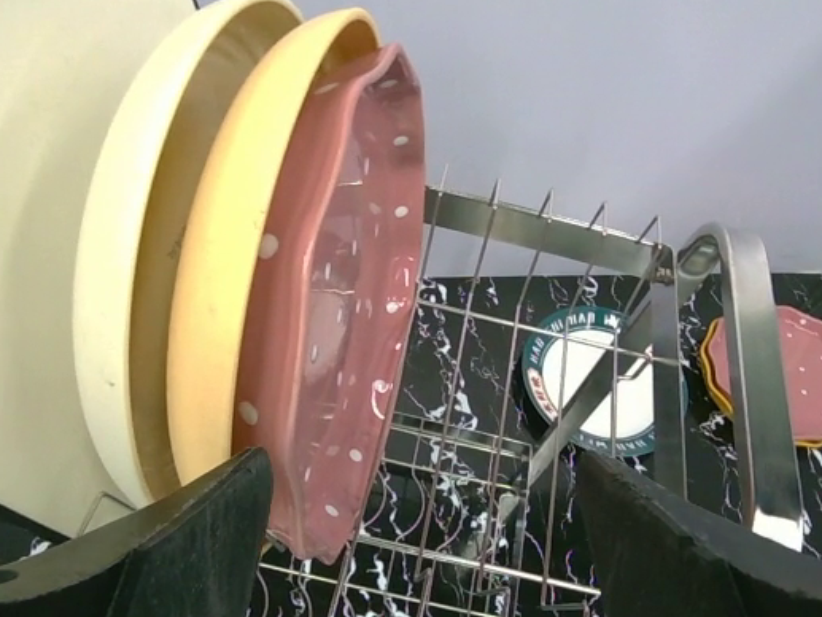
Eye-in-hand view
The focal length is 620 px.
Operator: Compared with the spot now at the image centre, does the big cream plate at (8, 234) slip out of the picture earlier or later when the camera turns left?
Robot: Later
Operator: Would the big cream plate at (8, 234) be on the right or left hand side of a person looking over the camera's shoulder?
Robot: Left
